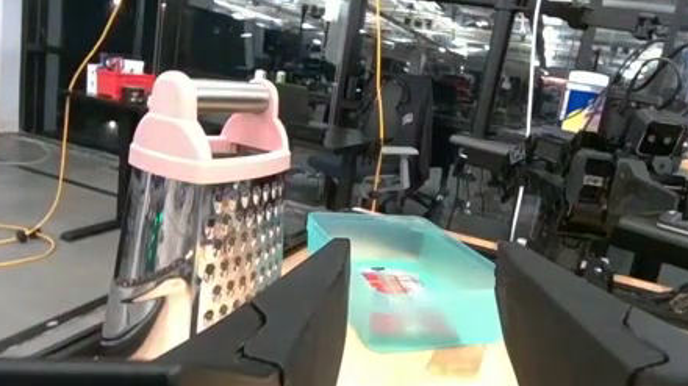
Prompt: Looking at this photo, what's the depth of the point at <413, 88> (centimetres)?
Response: ~321.1 centimetres

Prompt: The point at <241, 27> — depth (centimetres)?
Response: ~386.7 centimetres

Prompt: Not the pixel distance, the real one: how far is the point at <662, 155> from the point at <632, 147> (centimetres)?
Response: ~3.4 centimetres

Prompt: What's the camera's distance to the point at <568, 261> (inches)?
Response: ~28.1 inches

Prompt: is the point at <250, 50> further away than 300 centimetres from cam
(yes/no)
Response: yes

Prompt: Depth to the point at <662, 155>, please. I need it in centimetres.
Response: ~54.8 centimetres

